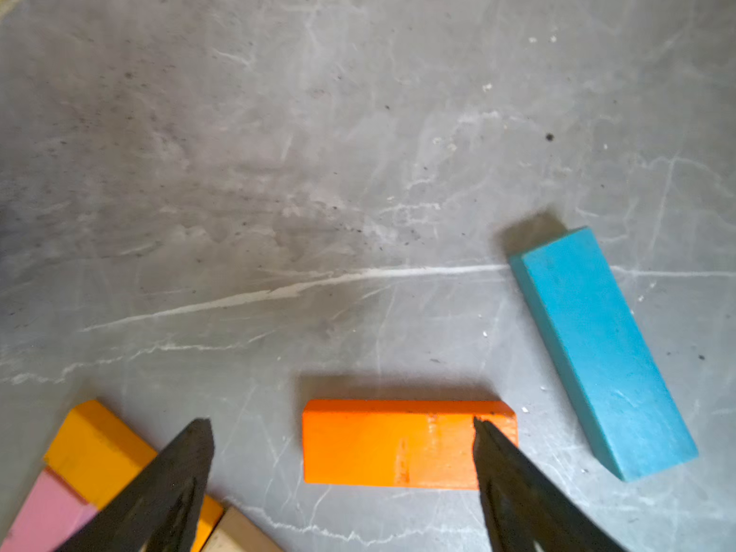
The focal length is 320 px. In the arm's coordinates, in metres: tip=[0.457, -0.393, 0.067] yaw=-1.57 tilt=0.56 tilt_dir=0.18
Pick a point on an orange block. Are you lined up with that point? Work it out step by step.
Orange block: pixel (376, 443)
Going straight down, the gripper lands at: (349, 381)
Gap right in the picture ≈ 0.012 m
Gap up in the picture ≈ -0.020 m
Picture right, in the arm's axes = (cos(yaw), sin(yaw)) = (cos(-1.57), sin(-1.57)) = (0.001, -1.000)
Picture up, in the arm's axes = (-sin(yaw), cos(yaw)) = (1.000, 0.001)
Move = gap right · picture right + gap up · picture up = 0.012 · (0.001, -1.000) + (-0.020) · (1.000, 0.001) = (-0.020, -0.012) m
Goal = tip + move = (0.457, -0.393) + (-0.020, -0.012) = (0.437, -0.405) m
Length of the move = √((-0.020)² + (-0.012)²) = 0.023 m
Lined up (within 0.02 m)? 0.023 ≥ 0.02, so no
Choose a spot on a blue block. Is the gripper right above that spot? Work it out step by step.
Blue block: pixel (632, 422)
Going straight down, the gripper lands at: (349, 381)
Gap right in the picture ≈ 0.113 m
Gap up in the picture ≈ -0.009 m
Picture right, in the arm's axes = (cos(yaw), sin(yaw)) = (cos(-1.57), sin(-1.57)) = (0.001, -1.000)
Picture up, in the arm's axes = (-sin(yaw), cos(yaw)) = (1.000, 0.001)
Move = gap right · picture right + gap up · picture up = 0.113 · (0.001, -1.000) + (-0.009) · (1.000, 0.001) = (-0.009, -0.113) m
Goal = tip + move = (0.457, -0.393) + (-0.009, -0.113) = (0.448, -0.506) m
Length of the move = √((-0.009)² + (-0.113)²) = 0.113 m
Lined up (within 0.02 m)? 0.113 ≥ 0.02, so no
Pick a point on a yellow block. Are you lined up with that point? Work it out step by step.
Yellow block: pixel (97, 453)
Going straight down, the gripper lands at: (349, 381)
Gap right in the picture ≈ -0.119 m
Gap up in the picture ≈ -0.031 m
Picture right, in the arm's axes = (cos(yaw), sin(yaw)) = (cos(-1.57), sin(-1.57)) = (0.001, -1.000)
Picture up, in the arm's axes = (-sin(yaw), cos(yaw)) = (1.000, 0.001)
Move = gap right · picture right + gap up · picture up = -0.119 · (0.001, -1.000) + (-0.031) · (1.000, 0.001) = (-0.031, 0.119) m
Goal = tip + move = (0.457, -0.393) + (-0.031, 0.119) = (0.426, -0.274) m
Length of the move = √((-0.031)² + 0.119²) = 0.123 m
Lined up (within 0.02 m)? 0.123 ≥ 0.02, so no
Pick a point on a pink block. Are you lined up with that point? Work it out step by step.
Pink block: pixel (56, 513)
Going straight down, the gripper lands at: (349, 381)
Gap right in the picture ≈ -0.141 m
Gap up in the picture ≈ -0.058 m
Picture right, in the arm's axes = (cos(yaw), sin(yaw)) = (cos(-1.57), sin(-1.57)) = (0.001, -1.000)
Picture up, in the arm's axes = (-sin(yaw), cos(yaw)) = (1.000, 0.001)
Move = gap right · picture right + gap up · picture up = -0.141 · (0.001, -1.000) + (-0.058) · (1.000, 0.001) = (-0.058, 0.141) m
Goal = tip + move = (0.457, -0.393) + (-0.058, 0.141) = (0.399, -0.252) m
Length of the move = √((-0.058)² + 0.141²) = 0.152 m
Lined up (within 0.02 m)? 0.152 ≥ 0.02, so no
